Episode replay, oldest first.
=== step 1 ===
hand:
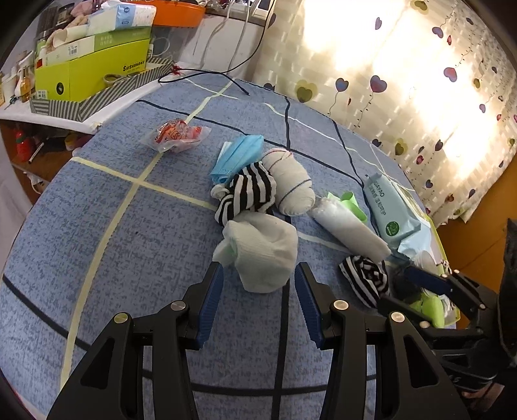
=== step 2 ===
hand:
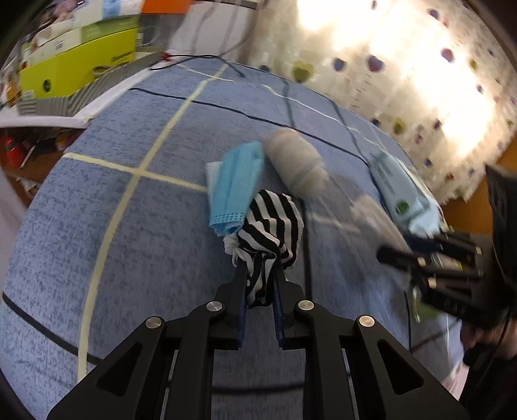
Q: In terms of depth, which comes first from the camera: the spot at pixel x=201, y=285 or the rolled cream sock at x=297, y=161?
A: The spot at pixel x=201, y=285
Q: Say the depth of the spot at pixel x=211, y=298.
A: About 12.7 cm
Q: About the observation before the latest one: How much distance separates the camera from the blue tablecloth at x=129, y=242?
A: About 14.0 cm
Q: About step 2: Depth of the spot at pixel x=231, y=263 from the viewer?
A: About 14.6 cm
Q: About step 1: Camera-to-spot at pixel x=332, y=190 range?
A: About 29.7 cm
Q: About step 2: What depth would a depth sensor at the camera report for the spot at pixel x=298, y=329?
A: About 6.6 cm
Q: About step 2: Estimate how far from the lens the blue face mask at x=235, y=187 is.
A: About 13.6 cm
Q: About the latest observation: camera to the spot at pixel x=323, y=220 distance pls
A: About 20.4 cm
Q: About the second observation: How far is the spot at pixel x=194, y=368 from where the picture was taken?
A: About 4.3 cm
